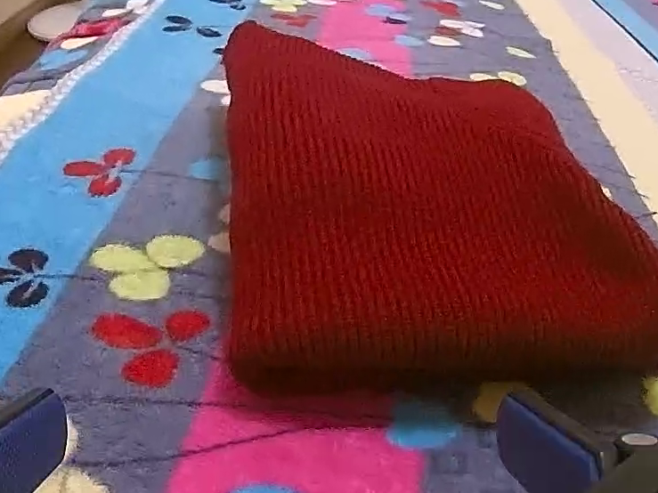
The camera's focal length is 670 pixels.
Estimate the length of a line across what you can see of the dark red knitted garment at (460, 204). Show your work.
Actual span ≈ 22.4 cm
Edges: (231, 207), (612, 203)
Apparent span = √((612 - 231)² + (207 - 203)²) = 381 px
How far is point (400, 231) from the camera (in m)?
0.356
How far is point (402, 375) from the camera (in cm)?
35.6
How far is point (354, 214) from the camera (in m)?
0.364
